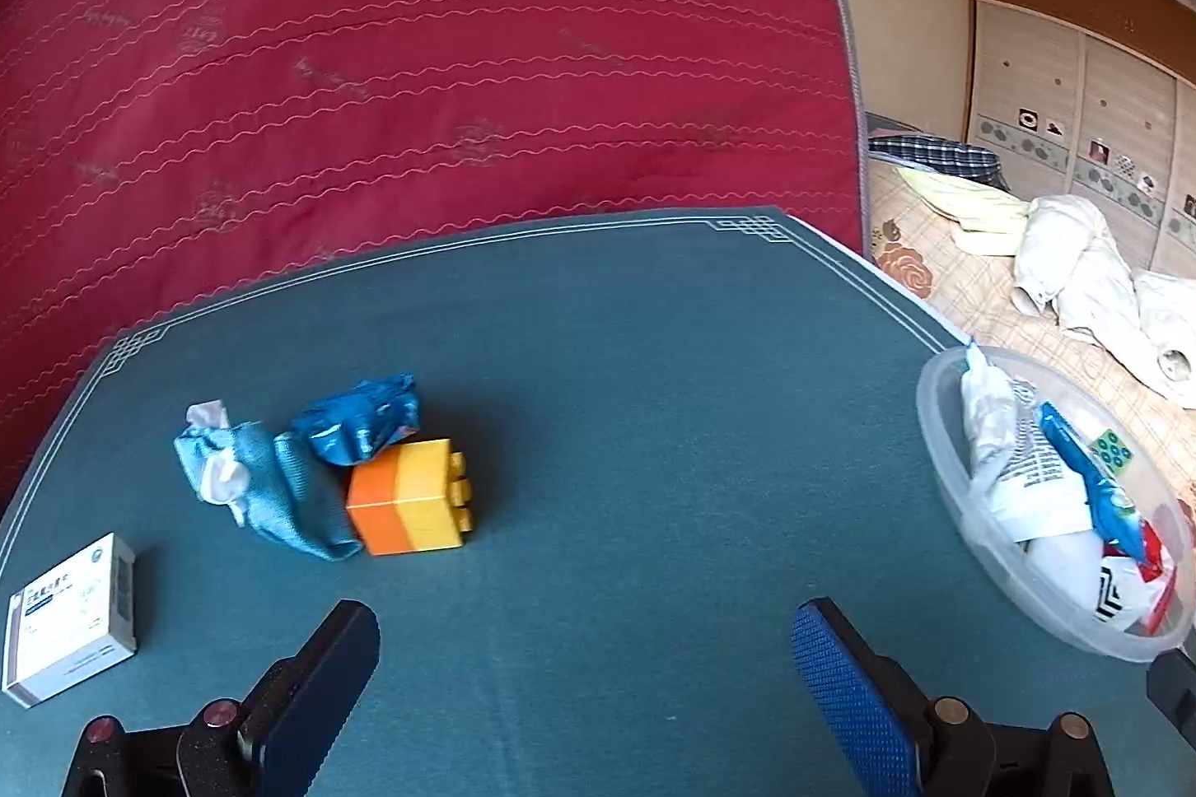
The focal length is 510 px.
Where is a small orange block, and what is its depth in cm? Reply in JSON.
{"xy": [408, 496], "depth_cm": 17.6}
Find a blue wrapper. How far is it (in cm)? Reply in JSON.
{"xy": [353, 426], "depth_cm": 17.5}
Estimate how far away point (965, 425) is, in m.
0.225
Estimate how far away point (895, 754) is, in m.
0.060
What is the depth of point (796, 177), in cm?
62.8
